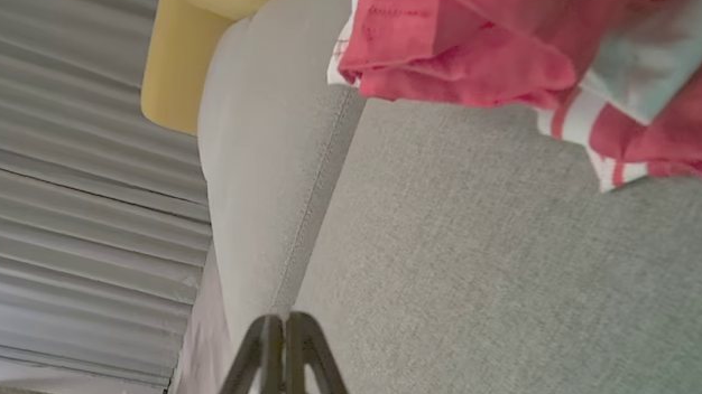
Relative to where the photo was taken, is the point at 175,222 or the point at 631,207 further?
the point at 175,222

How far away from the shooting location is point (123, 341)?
12.406 ft

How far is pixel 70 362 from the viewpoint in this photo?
3708 millimetres

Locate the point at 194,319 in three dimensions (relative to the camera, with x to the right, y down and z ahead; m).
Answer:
(-1.060, 0.826, 3.598)

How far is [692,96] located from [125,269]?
3937 millimetres

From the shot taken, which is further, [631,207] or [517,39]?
[631,207]

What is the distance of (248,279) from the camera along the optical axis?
70.4 cm

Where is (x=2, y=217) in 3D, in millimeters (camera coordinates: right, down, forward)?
(-2283, 114, 3398)

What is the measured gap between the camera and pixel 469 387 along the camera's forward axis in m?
0.192

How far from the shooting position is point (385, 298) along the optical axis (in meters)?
0.266

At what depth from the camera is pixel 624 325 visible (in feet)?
0.497

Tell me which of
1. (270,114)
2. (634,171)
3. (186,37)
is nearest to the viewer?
(634,171)

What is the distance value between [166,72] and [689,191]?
114.37 inches

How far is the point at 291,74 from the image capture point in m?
0.756

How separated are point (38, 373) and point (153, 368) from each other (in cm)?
81.3

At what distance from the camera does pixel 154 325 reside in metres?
3.814

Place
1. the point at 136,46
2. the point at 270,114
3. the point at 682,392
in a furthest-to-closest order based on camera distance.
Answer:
the point at 136,46, the point at 270,114, the point at 682,392

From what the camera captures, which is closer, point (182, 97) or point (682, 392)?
point (682, 392)

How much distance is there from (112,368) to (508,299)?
422.5cm

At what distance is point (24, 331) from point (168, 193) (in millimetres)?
1463

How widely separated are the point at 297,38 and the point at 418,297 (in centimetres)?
61.5

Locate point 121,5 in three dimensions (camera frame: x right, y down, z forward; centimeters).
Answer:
(-137.0, -114.5, 335.8)

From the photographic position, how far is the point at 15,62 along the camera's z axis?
325.0 centimetres
